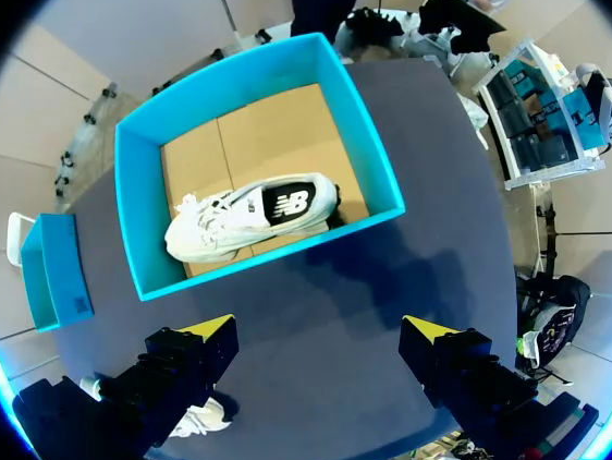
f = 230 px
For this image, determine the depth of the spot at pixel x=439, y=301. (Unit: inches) 14.7 inches.
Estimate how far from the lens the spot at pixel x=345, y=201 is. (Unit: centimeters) 38.6 centimeters.
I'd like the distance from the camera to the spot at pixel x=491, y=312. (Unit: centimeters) 36.5 centimeters.
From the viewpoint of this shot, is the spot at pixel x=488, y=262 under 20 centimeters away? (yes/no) No.
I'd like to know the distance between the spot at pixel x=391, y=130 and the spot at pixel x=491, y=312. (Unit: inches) 17.9 inches.
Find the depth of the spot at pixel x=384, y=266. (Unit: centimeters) 38.0 centimeters.
